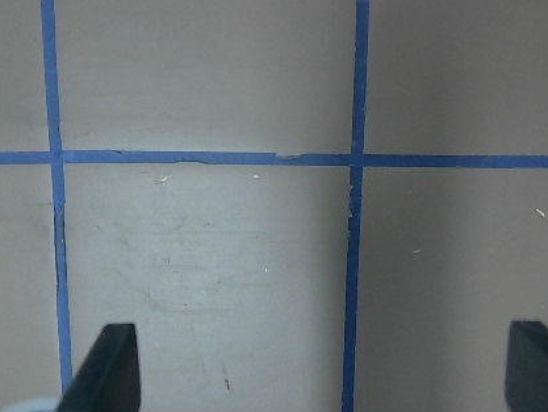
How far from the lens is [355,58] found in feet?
1.541

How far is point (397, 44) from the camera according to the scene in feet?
1.530

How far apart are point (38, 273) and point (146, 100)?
0.172 metres

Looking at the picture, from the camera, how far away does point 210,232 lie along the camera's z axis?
19.82 inches

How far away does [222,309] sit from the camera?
20.38 inches

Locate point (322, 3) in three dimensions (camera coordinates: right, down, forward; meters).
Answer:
(0.037, -0.154, 0.461)

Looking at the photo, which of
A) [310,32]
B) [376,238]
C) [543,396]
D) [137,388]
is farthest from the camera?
[376,238]

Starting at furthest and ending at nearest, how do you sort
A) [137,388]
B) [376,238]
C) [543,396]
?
[376,238] > [137,388] > [543,396]

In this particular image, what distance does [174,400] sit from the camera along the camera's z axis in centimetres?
53.7

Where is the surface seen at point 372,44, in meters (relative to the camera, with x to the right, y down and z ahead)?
(0.076, -0.124, 0.467)

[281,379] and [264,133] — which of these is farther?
[281,379]

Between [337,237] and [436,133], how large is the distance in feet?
0.375

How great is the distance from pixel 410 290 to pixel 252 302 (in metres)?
0.131

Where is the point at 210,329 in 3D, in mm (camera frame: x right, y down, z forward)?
(-53, 104, 522)

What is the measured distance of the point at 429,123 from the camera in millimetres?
479

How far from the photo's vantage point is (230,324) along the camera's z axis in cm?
52.0

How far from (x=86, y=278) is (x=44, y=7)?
21.9 cm

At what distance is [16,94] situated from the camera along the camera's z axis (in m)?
0.484

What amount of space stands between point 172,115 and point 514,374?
384 mm

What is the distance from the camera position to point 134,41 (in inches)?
18.58

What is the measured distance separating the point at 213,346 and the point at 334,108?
223 millimetres

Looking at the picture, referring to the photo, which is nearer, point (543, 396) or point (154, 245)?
point (543, 396)

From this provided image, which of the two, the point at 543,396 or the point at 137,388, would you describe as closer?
the point at 543,396
